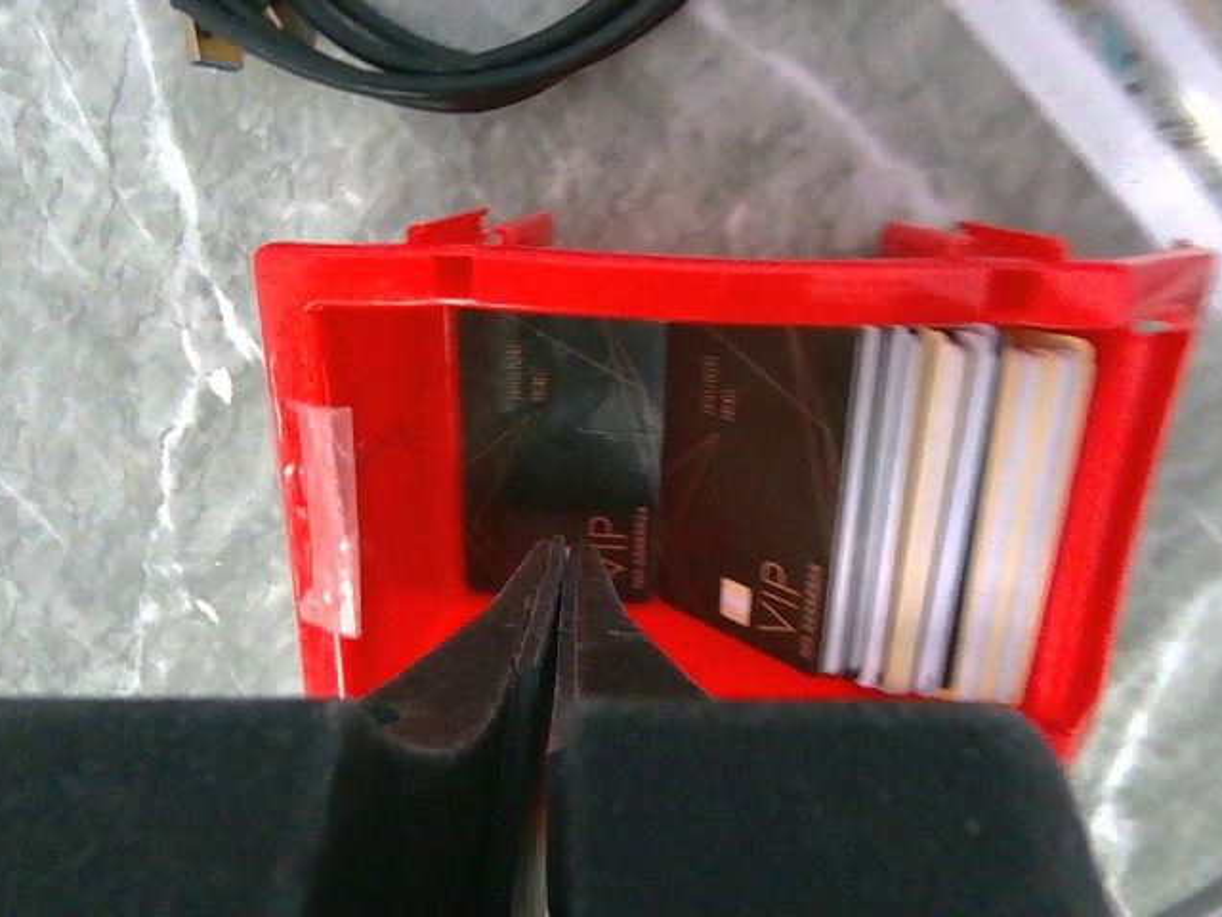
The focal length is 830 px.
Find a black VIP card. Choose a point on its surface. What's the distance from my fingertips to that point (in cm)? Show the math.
Where the fingertips would meet: at (565, 559), depth: about 14.9 cm
Black VIP card: at (562, 377), depth: about 21.5 cm
Ahead = object depth - fingertip depth = 21.5 - 14.9 = 6.6 cm
Right of the fingertips: about -0.3 cm
Down from the fingertips: about -3.9 cm
Straight-line distance = sqrt(ahead^2 + right^2 + down^2) = sqrt(6.6^2 + (-0.3)^2 + (-3.9)^2) = 7.7 cm
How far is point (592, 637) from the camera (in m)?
0.10
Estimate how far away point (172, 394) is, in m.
0.23
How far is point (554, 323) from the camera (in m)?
0.21
